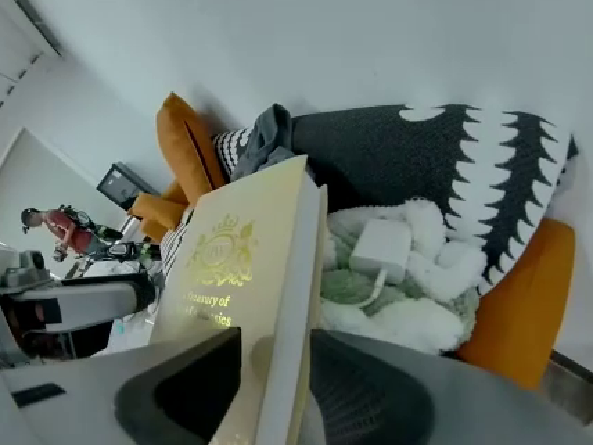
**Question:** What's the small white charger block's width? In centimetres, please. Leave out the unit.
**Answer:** 4.6

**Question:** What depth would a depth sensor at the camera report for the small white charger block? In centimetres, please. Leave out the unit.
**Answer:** 17.8

